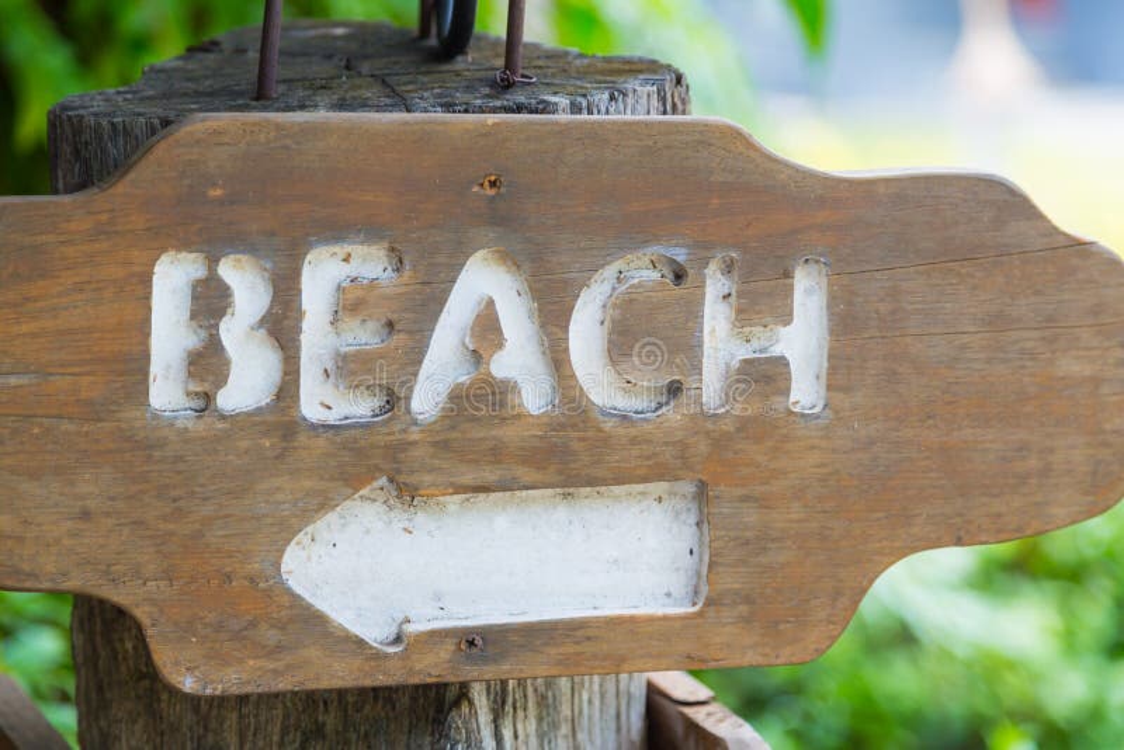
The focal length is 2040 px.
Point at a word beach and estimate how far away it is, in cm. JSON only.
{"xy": [453, 334], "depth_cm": 77.9}
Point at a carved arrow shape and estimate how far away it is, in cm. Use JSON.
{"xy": [500, 555], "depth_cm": 80.2}
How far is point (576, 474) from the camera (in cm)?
79.3
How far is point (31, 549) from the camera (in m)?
0.760
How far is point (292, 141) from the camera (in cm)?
75.5
